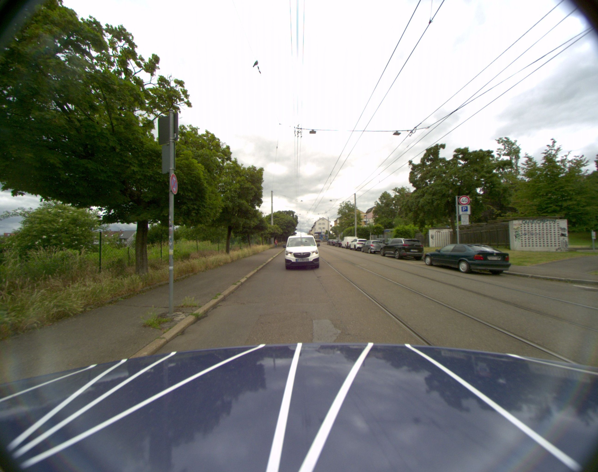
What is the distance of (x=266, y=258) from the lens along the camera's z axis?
18039 mm

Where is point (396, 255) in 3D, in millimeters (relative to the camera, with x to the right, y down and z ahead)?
(7602, 1325, 16502)

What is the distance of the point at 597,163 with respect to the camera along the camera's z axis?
47.4 metres

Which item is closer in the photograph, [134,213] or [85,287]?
[85,287]

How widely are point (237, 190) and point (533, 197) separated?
107ft

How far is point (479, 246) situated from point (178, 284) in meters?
26.2

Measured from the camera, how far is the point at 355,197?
41564 millimetres

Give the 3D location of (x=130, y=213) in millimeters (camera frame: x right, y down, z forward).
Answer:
(-5845, -860, 7215)

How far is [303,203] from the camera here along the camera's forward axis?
140 ft

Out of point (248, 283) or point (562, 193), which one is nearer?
point (248, 283)

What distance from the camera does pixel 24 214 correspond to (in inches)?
515

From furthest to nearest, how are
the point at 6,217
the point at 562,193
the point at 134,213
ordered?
1. the point at 562,193
2. the point at 6,217
3. the point at 134,213

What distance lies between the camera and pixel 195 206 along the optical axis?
6.66 metres

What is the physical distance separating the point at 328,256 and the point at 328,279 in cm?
1218

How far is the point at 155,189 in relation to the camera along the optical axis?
540cm

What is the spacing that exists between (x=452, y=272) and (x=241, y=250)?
14803mm

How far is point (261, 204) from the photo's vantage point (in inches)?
574

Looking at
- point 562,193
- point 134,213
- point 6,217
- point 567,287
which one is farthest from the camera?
point 562,193

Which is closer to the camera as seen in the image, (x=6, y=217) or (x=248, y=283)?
(x=248, y=283)

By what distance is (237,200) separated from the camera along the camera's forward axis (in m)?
13.5

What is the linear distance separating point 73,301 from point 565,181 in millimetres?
36906

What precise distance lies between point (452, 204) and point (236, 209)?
19.5m

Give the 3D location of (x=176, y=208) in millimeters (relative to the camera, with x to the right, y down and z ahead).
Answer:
(-4105, -980, 6960)
